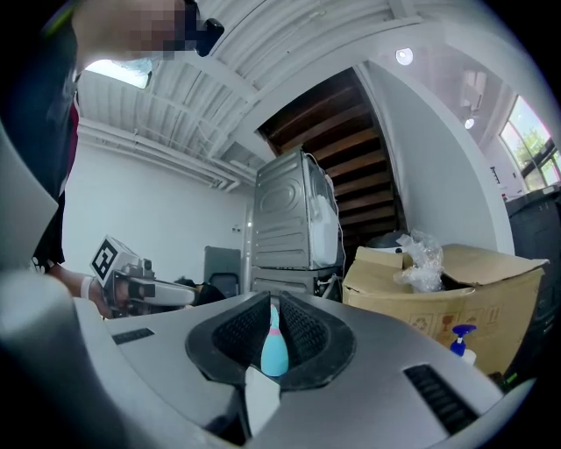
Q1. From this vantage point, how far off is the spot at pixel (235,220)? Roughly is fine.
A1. 2.46 m

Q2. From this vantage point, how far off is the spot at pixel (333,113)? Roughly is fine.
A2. 1.12 m

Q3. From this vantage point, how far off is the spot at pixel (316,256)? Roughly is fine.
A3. 0.68 m

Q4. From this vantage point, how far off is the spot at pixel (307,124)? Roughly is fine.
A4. 1.28 m

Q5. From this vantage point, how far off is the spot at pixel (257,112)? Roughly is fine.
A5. 1.13 m

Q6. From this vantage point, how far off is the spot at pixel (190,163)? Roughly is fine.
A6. 1.67 m

